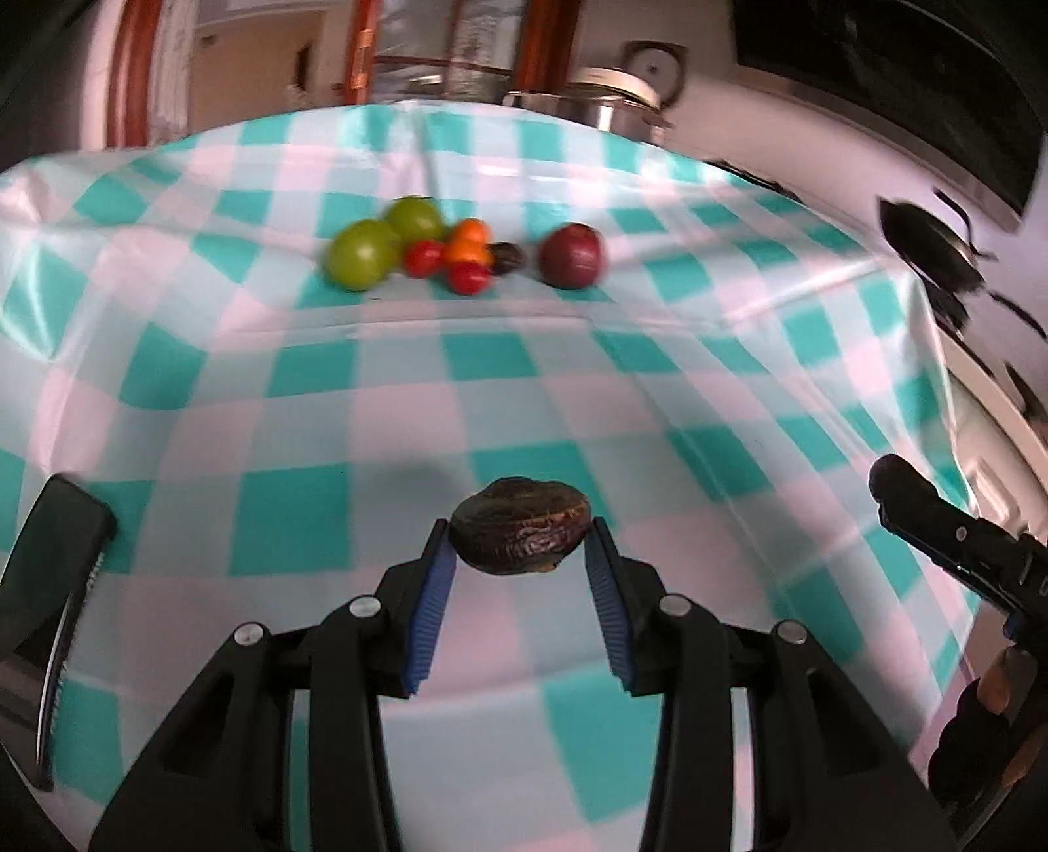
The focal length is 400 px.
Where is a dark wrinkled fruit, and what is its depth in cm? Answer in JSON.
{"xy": [521, 535], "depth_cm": 9.7}
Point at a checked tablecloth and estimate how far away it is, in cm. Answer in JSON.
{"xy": [524, 407], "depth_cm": 22.6}
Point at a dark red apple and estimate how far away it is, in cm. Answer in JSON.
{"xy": [570, 256], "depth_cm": 33.3}
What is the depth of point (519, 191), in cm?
39.4
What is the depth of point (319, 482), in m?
0.17
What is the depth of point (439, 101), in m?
0.33
